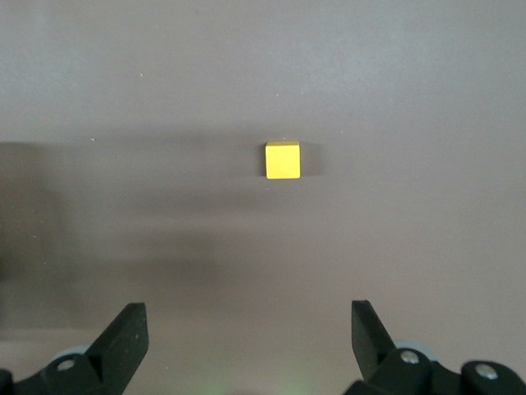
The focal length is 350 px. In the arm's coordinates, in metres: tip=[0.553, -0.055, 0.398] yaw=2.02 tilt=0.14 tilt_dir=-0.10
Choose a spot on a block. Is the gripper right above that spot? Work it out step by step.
Block: at (283, 154)
Spot straight below the gripper: (280, 163)
Error right in the picture ≈ 0.004 m
Error up in the picture ≈ 0.013 m
Picture right, in the arm's axes = (cos(yaw), sin(yaw)) = (cos(2.02), sin(2.02)) = (-0.434, 0.901)
Picture up, in the arm's axes = (-sin(yaw), cos(yaw)) = (-0.901, -0.434)
Move = error right * picture right + error up * picture up = 0.004 * (-0.434, 0.901) + 0.013 * (-0.901, -0.434) = (-0.013, -0.002) m
Target = tip + move = (0.553, -0.055) + (-0.013, -0.002) = (0.540, -0.057) m
Distance to move = sqrt((-0.013)^2 + (-0.002)^2) = 0.013 m
Lined up (within 0.02 m)? 0.013 < 0.02, so yes
